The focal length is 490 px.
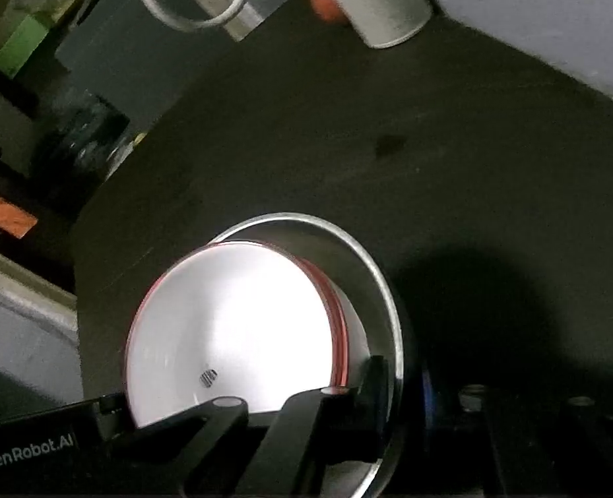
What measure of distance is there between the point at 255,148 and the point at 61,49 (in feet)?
2.957

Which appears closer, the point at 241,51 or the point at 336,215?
the point at 336,215

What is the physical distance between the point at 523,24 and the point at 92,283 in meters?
0.487

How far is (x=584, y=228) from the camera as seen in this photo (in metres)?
0.205

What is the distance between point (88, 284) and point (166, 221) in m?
0.147

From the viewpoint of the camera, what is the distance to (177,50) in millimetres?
1115

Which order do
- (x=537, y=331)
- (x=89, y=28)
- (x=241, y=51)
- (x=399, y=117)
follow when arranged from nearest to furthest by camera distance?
(x=537, y=331) < (x=399, y=117) < (x=241, y=51) < (x=89, y=28)

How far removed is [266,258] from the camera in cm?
15.8

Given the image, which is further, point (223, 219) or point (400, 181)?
point (223, 219)

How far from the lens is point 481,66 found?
0.983 feet

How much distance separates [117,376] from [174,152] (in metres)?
0.255

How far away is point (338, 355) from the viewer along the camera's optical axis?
0.458 ft

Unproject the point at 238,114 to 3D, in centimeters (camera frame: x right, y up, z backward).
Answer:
(-7.2, 13.4, -47.6)

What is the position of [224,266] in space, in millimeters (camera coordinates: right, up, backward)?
(-29, -6, -167)

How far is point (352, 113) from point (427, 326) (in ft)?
0.623

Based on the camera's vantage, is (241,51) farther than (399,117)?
Yes

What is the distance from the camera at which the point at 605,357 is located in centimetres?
17.2

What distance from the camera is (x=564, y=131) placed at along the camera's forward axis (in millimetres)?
236

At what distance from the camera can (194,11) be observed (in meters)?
1.061

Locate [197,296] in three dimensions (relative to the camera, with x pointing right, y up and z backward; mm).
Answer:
(-39, -17, -170)

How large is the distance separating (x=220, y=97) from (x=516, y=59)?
0.342 m

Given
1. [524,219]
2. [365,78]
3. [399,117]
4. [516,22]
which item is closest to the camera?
[524,219]

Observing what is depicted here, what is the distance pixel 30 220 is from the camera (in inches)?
58.69
